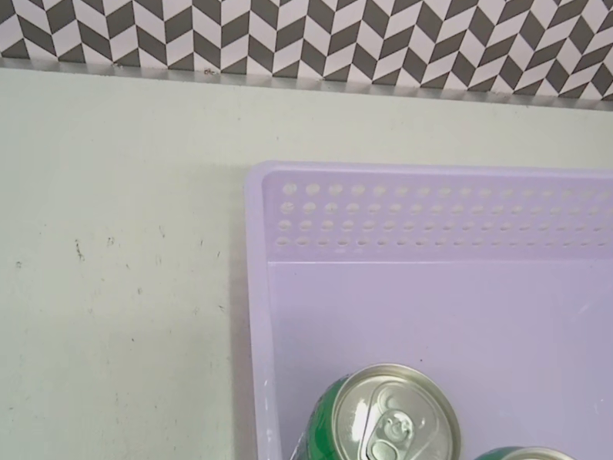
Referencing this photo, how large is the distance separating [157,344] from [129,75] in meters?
0.283

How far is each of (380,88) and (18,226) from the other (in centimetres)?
36.4

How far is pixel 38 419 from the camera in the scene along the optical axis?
11.17 inches

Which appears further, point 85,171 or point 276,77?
point 276,77

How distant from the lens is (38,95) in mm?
454

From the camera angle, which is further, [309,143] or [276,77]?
[276,77]

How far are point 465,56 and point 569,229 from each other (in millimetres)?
211

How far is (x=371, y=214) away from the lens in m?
0.363

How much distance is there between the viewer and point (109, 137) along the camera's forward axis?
0.437 meters

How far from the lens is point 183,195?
412 millimetres

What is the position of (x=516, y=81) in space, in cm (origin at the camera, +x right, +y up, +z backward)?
(20.6, 13.3, -57.2)

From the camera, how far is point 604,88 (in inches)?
23.27

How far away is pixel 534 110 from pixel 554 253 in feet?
0.612

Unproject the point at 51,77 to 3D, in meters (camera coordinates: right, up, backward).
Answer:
(-0.230, 0.126, -0.471)

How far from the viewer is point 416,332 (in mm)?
366

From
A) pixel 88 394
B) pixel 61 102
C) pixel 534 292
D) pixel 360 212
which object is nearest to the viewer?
pixel 88 394

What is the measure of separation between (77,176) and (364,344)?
9.98 inches

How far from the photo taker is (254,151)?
45.6 cm

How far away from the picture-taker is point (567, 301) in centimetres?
40.7

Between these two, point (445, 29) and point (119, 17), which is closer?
point (119, 17)

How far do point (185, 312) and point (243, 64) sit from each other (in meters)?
0.263

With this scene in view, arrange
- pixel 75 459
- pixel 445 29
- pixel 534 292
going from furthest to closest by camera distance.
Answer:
pixel 445 29 > pixel 534 292 > pixel 75 459

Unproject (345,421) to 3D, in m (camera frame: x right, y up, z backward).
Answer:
(0.016, -0.073, -0.203)
